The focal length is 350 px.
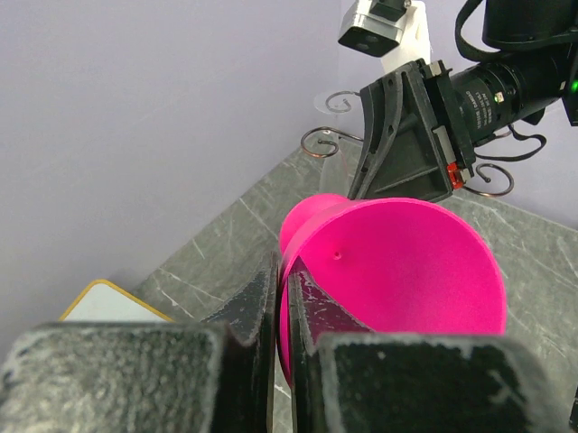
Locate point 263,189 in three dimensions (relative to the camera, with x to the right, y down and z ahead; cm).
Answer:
(-5.9, -6.9, 85.1)

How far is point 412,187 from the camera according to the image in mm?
274

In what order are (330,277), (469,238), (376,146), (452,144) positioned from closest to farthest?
(469,238) → (330,277) → (452,144) → (376,146)

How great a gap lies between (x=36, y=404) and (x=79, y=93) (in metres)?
0.52

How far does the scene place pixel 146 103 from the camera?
1.772 feet

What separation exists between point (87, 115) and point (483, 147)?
75.7cm

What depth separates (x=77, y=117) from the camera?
18.46 inches

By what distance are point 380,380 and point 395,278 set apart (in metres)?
0.15

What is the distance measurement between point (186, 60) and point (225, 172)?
25.3cm

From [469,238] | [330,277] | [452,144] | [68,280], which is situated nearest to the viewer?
[469,238]

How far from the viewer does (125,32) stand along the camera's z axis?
1.537ft

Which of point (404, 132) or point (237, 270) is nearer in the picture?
point (404, 132)

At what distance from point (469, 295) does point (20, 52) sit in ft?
1.63

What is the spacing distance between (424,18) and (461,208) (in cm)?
60.4

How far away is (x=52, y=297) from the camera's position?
1.825 feet

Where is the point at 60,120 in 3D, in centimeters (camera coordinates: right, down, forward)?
(-29.5, -12.8, 45.4)

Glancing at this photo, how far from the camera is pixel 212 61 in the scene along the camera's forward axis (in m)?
0.60

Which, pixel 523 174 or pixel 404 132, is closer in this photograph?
pixel 404 132

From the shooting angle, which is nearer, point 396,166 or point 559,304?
point 396,166

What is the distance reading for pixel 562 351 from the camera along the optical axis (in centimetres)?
56.0

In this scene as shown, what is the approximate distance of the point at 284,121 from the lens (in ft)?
2.77

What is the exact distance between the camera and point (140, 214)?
0.62 m

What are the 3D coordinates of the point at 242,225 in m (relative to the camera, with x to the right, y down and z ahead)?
(-0.100, 0.014, 0.782)
